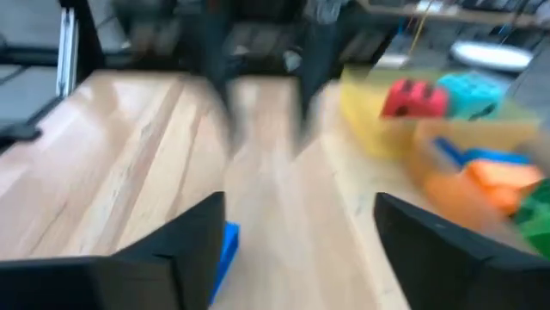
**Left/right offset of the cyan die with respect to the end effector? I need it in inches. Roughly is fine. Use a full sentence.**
Laterally, the cyan die lies away from the gripper tips by 11 in right.

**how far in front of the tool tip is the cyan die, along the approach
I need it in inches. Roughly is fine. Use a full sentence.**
Ignoring sideways offset, the cyan die is ahead of the fingertips along the approach axis by 13 in.

